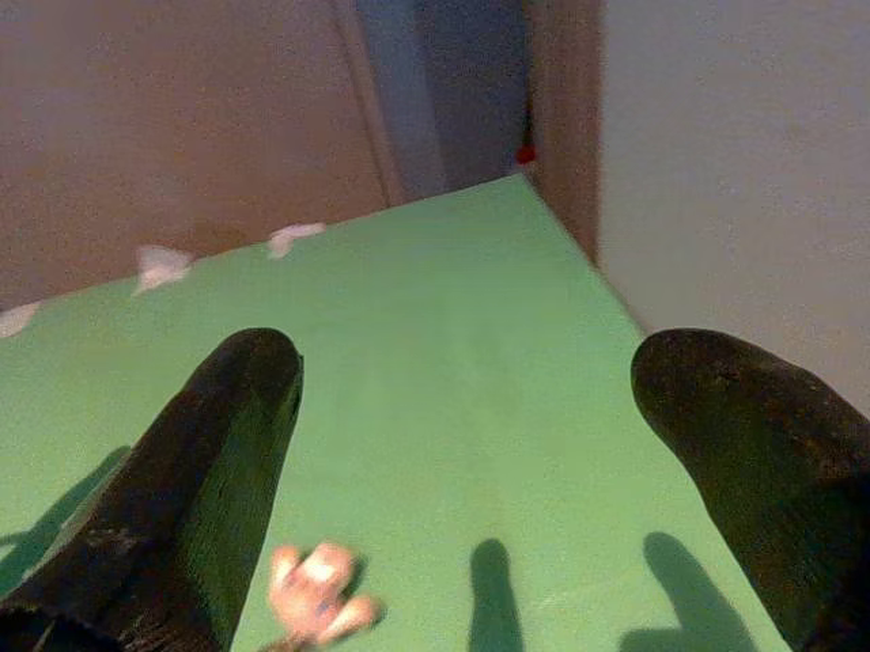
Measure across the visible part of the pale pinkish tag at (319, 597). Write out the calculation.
Actual size ≈ 4.4 cm
Opposite edges: (268, 597), (374, 597)
Apparent size = 374 - 268 = 106 px
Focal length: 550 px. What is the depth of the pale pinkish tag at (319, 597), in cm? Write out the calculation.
Depth = focal length × actual size / apparent size = 550 × 4.4 / 106 = 22.8 cm
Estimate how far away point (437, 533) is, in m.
0.237
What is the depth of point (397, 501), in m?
0.251
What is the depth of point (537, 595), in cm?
21.0
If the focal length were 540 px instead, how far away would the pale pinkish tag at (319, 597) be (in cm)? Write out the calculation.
Depth = focal length × actual size / apparent size = 540 × 4.4 / 106 = 22.4 cm
